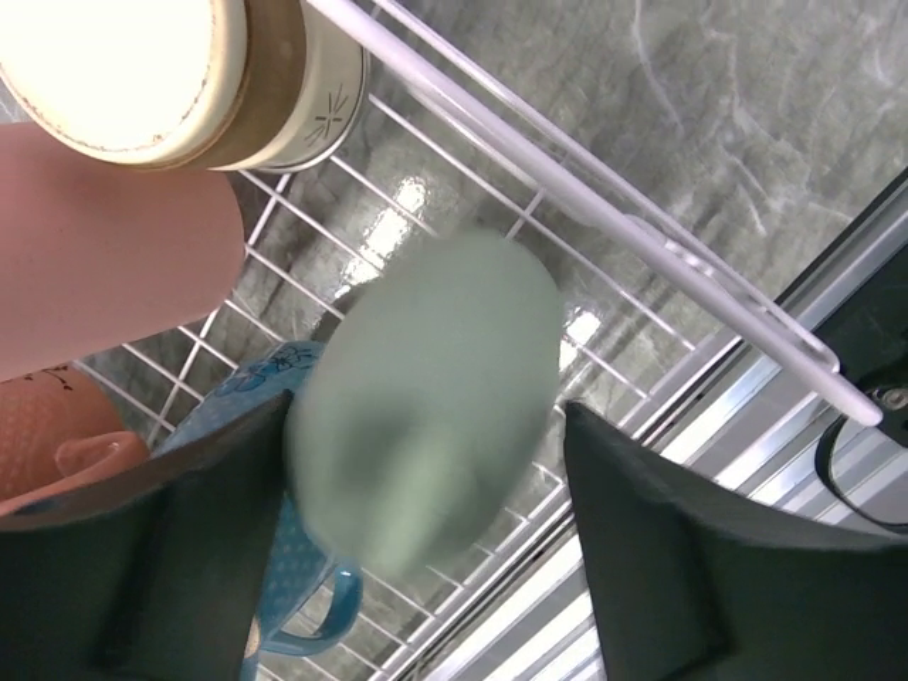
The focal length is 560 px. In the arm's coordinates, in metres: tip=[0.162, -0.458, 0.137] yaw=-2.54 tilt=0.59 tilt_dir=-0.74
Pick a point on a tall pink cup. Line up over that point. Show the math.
Tall pink cup: pixel (118, 254)
Going straight down, the gripper lands at: (430, 410)
Gap right in the image ≈ -0.100 m
Gap up in the image ≈ 0.037 m
Image right, in the arm's axes = (cos(yaw), sin(yaw)) = (cos(-2.54), sin(-2.54)) = (-0.824, -0.566)
Image up, in the arm's axes = (-sin(yaw), cos(yaw)) = (0.566, -0.824)
Move = gap right × image right + gap up × image up = -0.100 × (-0.824, -0.566) + 0.037 × (0.566, -0.824) = (0.103, 0.026) m
Goal = tip + move = (0.162, -0.458) + (0.103, 0.026) = (0.265, -0.432) m
Length of the move = √(0.103² + 0.026²) = 0.106 m
Already lined up (within 0.02 m)? 0.106 ≥ 0.02, so no
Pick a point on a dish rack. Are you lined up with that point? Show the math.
Dish rack: pixel (458, 141)
Going straight down, the gripper lands at: (430, 410)
Gap right in the image ≈ -0.011 m, ignoring height (the point only appears right of the landing spot because of the viewpoint)
Gap up in the image ≈ 0.073 m
Image right, in the arm's axes = (cos(yaw), sin(yaw)) = (cos(-2.54), sin(-2.54)) = (-0.824, -0.566)
Image up, in the arm's axes = (-sin(yaw), cos(yaw)) = (0.566, -0.824)
Move = gap right × image right + gap up × image up = -0.011 × (-0.824, -0.566) + 0.073 × (0.566, -0.824) = (0.050, -0.054) m
Goal = tip + move = (0.162, -0.458) + (0.050, -0.054) = (0.212, -0.512) m
Length of the move = √(0.050² + (-0.054)²) = 0.074 m
Lined up (within 0.02 m)? 0.074 ≥ 0.02, so no
